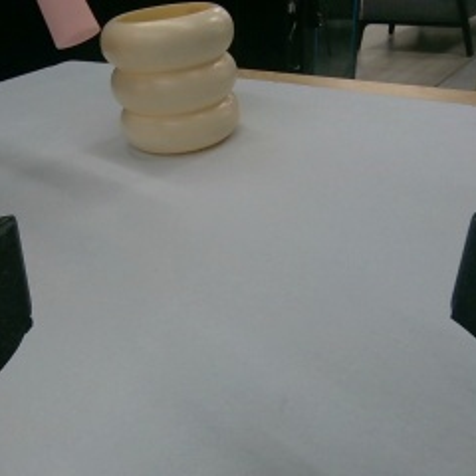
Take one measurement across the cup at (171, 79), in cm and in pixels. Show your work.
True span ≈ 9.6 cm
Edges: (112, 87), (234, 71)
Span in pixels = √((234 − 112)² + (87 − 71)²) = 123 px
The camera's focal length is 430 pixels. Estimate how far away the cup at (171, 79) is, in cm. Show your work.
Depth = focal length × true span ÷ span in pixels = 430 × 9.6 ÷ 123 = 33.6 cm
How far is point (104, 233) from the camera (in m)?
0.268
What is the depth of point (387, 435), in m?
0.143
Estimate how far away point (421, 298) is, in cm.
19.2
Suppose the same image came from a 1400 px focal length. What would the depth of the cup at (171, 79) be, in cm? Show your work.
Depth = focal length × true span ÷ span in pixels = 1400 × 9.6 ÷ 123 = 109.3 cm
